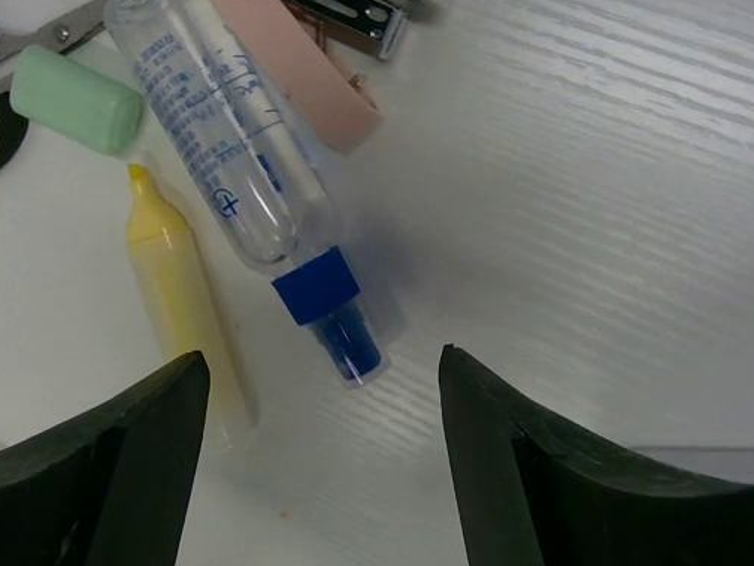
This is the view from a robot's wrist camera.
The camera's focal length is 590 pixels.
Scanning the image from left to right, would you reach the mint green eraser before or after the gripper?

before

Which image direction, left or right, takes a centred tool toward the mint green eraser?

left

